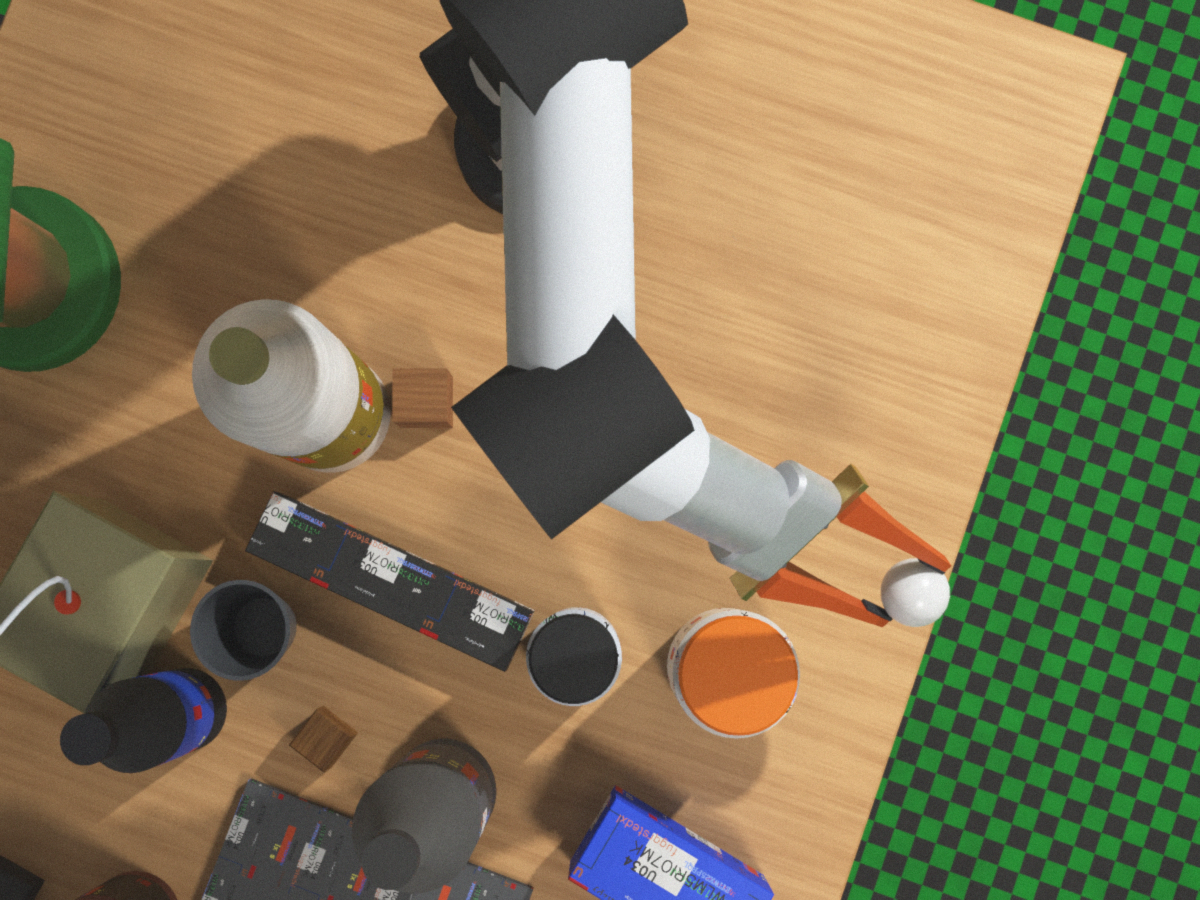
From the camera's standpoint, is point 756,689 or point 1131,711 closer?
point 756,689

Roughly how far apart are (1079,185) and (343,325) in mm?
556

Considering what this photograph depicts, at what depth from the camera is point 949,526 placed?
1201mm

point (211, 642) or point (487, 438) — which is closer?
point (487, 438)

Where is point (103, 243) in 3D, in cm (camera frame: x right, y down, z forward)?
(-35.9, -14.9, 118.8)

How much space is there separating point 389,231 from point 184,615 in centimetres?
31.9

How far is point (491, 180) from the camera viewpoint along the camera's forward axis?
118.7cm

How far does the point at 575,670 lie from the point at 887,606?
0.20 metres

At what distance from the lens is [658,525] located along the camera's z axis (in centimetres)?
120.2

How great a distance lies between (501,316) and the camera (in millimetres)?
1215

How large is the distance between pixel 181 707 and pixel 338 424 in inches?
8.61

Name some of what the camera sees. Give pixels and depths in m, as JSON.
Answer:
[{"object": "bottle", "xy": [289, 387], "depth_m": 0.941}]

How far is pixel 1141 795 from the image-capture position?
75.50 inches

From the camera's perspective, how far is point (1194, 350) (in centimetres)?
196.0

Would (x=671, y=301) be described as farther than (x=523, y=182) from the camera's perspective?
Yes

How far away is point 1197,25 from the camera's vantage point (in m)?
1.99

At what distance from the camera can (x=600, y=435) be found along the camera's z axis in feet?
2.54

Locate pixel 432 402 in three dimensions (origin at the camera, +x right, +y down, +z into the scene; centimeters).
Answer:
(-11.8, -3.4, 116.1)
